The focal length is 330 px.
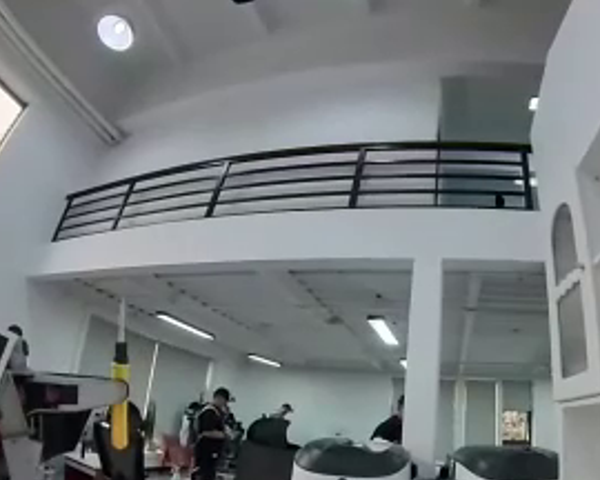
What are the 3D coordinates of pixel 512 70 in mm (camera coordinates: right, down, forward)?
(2124, -2038, 3149)

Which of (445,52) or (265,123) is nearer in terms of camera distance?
(445,52)

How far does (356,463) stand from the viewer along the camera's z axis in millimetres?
1179

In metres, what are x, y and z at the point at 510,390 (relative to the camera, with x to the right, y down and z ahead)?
(3.567, 2.607, 4.649)

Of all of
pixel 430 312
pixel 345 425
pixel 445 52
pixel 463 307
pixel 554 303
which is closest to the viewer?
pixel 554 303

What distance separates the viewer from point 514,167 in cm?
259.2

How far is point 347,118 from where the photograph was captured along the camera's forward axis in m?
3.789

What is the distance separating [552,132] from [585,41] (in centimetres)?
71.9

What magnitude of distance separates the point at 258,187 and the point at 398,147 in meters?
1.407

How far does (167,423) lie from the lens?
593.6cm

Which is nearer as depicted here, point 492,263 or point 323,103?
point 492,263

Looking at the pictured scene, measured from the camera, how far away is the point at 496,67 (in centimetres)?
319.9

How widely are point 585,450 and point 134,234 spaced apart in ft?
13.648

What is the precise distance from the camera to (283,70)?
415.8cm

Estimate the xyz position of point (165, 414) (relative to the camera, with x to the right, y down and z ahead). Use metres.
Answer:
(-2.694, 3.018, 5.994)

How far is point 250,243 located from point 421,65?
2636 millimetres

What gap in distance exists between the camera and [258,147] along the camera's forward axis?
4.119m

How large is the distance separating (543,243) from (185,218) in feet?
10.649

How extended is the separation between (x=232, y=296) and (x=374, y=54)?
3.337 meters

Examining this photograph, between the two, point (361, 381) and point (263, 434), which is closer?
point (263, 434)

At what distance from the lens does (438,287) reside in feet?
6.927

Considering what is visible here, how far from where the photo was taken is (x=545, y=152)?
1.955m

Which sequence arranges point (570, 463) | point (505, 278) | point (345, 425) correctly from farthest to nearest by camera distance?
point (345, 425), point (505, 278), point (570, 463)
